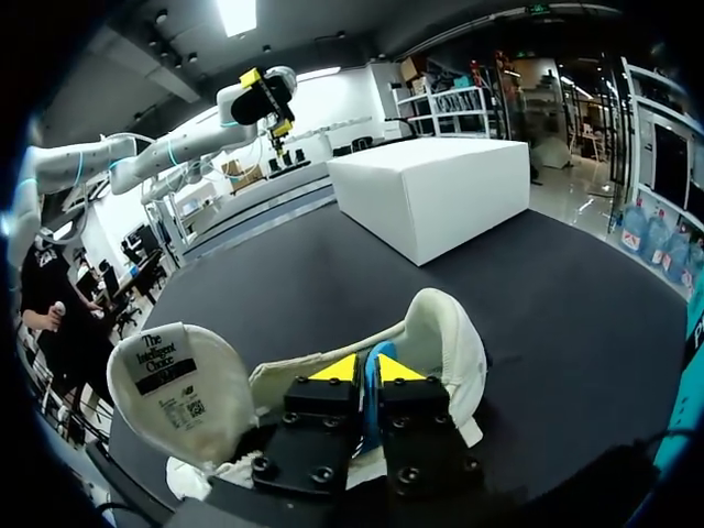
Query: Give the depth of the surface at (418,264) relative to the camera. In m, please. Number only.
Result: 0.33
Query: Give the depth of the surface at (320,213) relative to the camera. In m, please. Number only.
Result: 0.65
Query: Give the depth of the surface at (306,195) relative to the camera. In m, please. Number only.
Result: 0.99
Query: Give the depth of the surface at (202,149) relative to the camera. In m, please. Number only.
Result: 0.42
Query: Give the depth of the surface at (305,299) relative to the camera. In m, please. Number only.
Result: 0.33
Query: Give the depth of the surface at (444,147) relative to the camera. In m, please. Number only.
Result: 0.34
